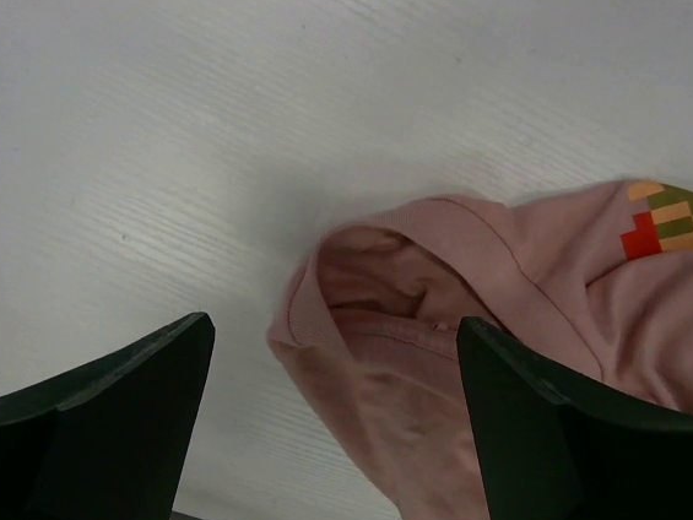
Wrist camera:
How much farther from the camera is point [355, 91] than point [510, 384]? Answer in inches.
3.8
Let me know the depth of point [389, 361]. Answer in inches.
8.3
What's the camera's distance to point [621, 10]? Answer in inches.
7.6
